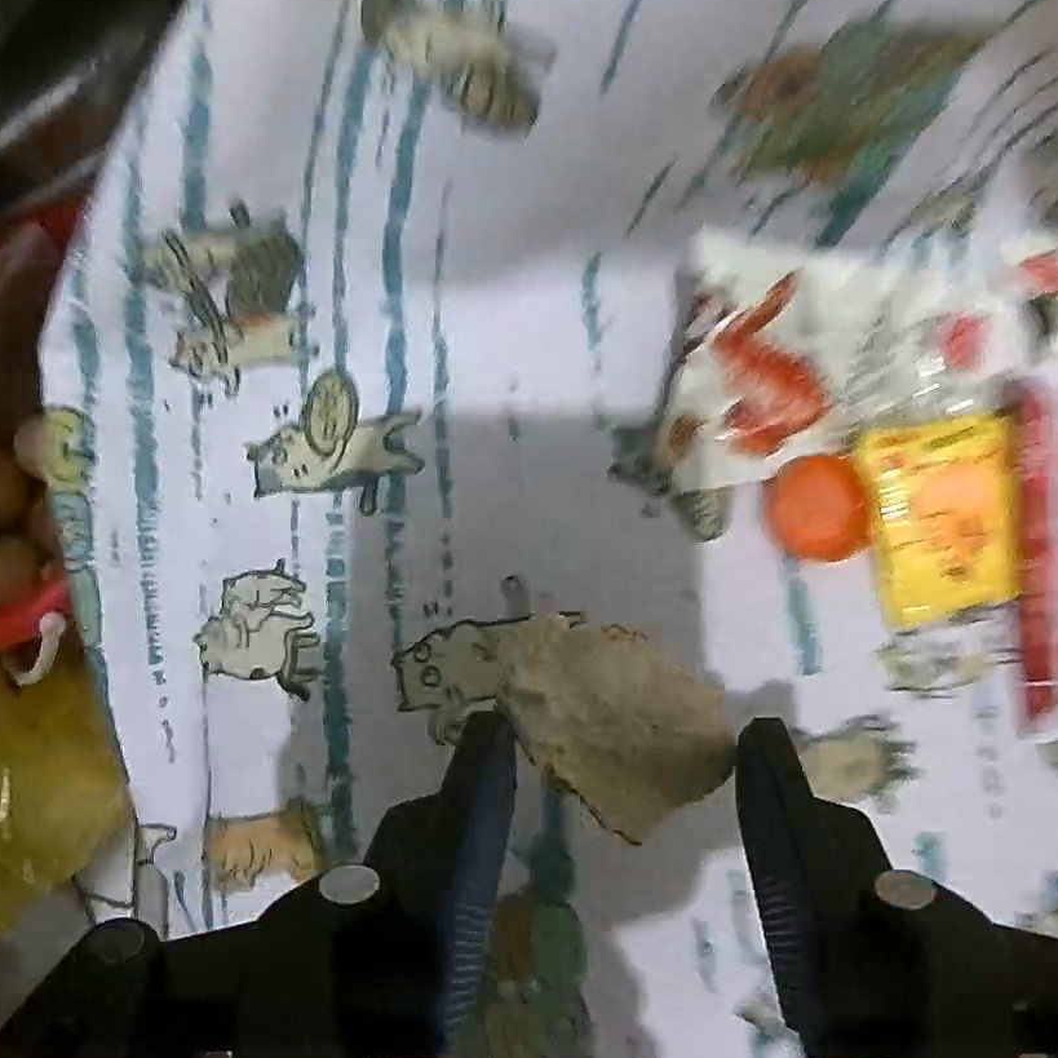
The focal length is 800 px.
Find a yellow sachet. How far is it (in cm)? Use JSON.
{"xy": [946, 512], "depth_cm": 22.3}
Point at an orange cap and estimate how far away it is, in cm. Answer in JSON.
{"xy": [815, 508], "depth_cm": 22.4}
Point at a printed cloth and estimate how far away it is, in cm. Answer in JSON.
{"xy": [491, 252], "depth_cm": 21.1}
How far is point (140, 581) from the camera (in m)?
0.199
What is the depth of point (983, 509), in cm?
22.4
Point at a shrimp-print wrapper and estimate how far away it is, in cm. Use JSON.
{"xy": [777, 355], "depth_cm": 21.7}
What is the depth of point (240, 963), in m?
0.070
